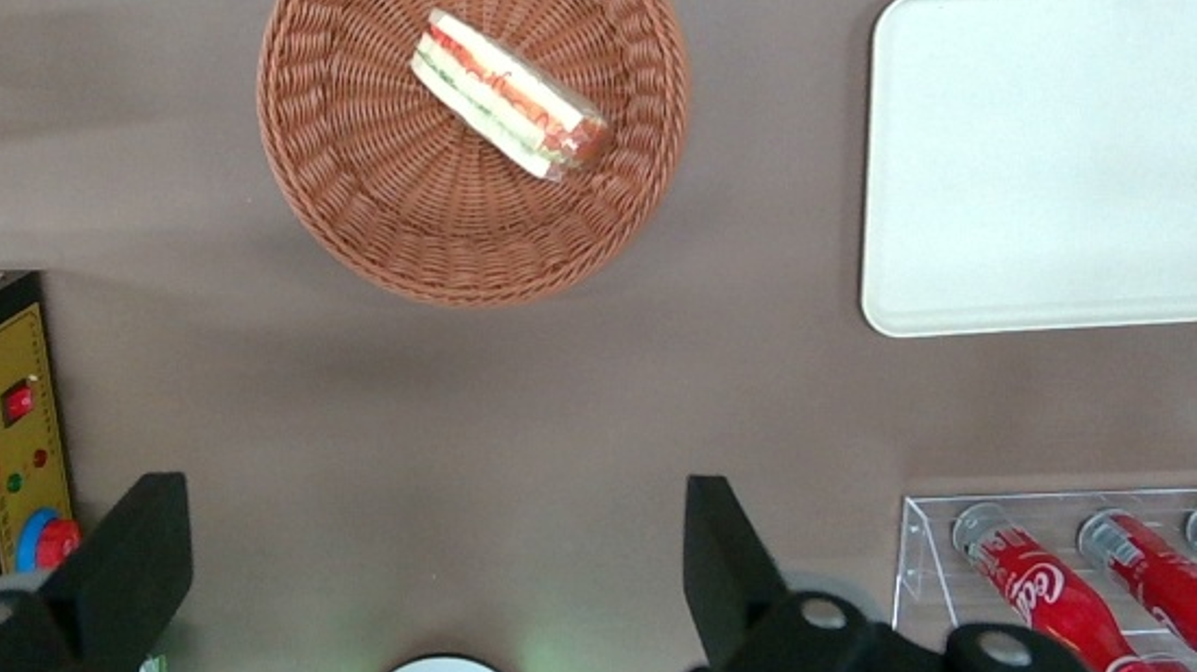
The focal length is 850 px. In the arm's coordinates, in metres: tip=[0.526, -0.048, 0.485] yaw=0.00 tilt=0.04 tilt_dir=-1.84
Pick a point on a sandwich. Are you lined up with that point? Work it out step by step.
Sandwich: pixel (510, 94)
Where the gripper would land: (492, 161)
Gap right in the image ≈ 0.014 m
Gap up in the image ≈ 0.054 m
Image right, in the arm's axes = (cos(yaw), sin(yaw)) = (cos(0.00), sin(0.00)) = (1.000, 0.000)
Image up, in the arm's axes = (-sin(yaw), cos(yaw)) = (0.000, 1.000)
Move = gap right × image right + gap up × image up = 0.014 × (1.000, 0.000) + 0.054 × (0.000, 1.000) = (0.014, 0.054) m
Goal = tip + move = (0.526, -0.048) + (0.014, 0.054) = (0.540, 0.006) m
Distance to move = √(0.014² + 0.054²) = 0.056 m
Lined up (within 0.02 m)? 0.056 ≥ 0.02, so no
